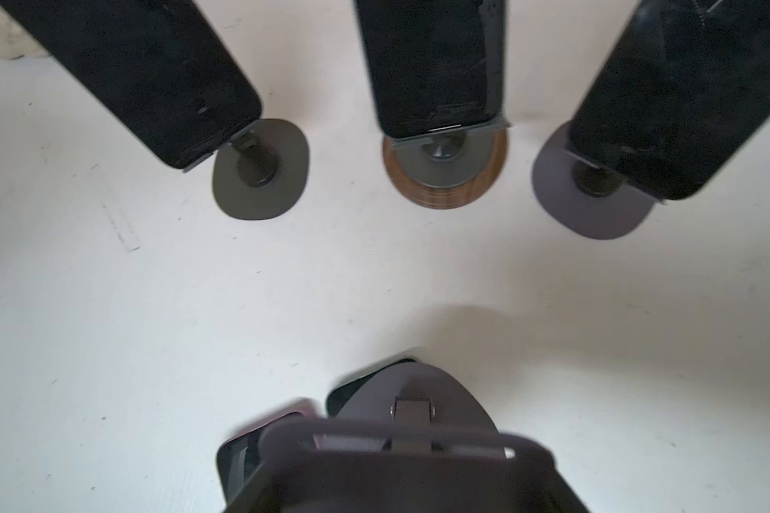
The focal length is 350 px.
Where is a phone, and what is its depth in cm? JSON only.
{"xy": [432, 6], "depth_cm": 16.3}
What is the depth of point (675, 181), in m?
0.18
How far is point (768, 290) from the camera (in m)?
0.22
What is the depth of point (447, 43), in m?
0.17
